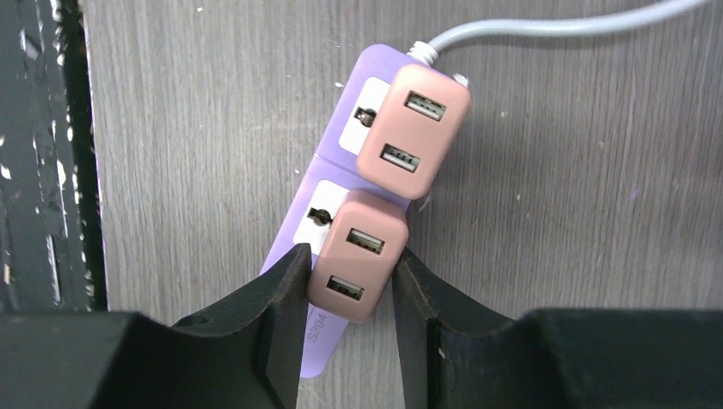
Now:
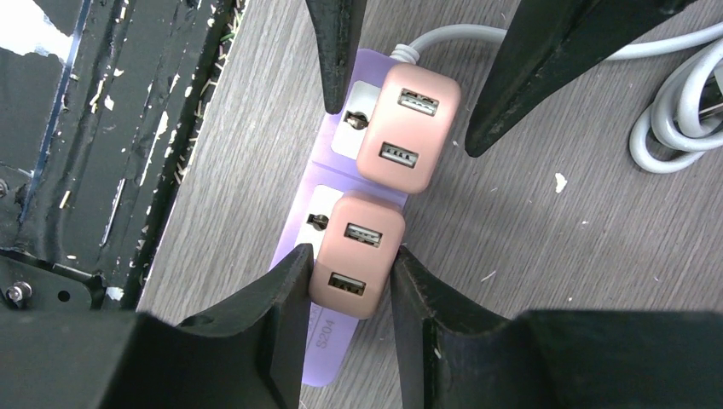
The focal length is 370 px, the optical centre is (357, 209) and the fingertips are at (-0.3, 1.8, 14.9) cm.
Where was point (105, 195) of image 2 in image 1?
[40, 257]
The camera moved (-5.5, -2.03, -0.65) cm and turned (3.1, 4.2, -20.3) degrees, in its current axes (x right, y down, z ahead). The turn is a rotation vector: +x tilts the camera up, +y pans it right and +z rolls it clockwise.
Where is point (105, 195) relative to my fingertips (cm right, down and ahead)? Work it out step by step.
Same point in image 1: (40, 257)
Lens distortion: small
Without the rotation = (40, 257) rotated by (-3.1, -4.2, 20.3) degrees = (-10, 155)
Parallax in x = -10 − 105 = -115 px
Pixels from centre = -10 − 357 = -367 px
Depth = (focal length × move right − pixels from centre × move ahead) ÷ parallax = (370 × (-5.5) − (-367) × (-0.65)) ÷ (-115) = (-2035 − 238.55) ÷ (-115) = -2273.55 ÷ (-115) = 19.8 cm
Right of the camera = (x − centre x) × depth ÷ focal length = (105 − 357) × 19.8 ÷ 370 = -13.5 cm
Down from the camera = (y − centre y) × depth ÷ focal length = (195 − 209) × 19.8 ÷ 370 = -0.7 cm
Offset = (right, down, depth) − fingertips = (-13.5, -0.7, 19.8) − (-0.3, 1.8, 14.9) = (-13.2, -2.5, 4.9) cm
Would the fingertips close on that exact spot? no
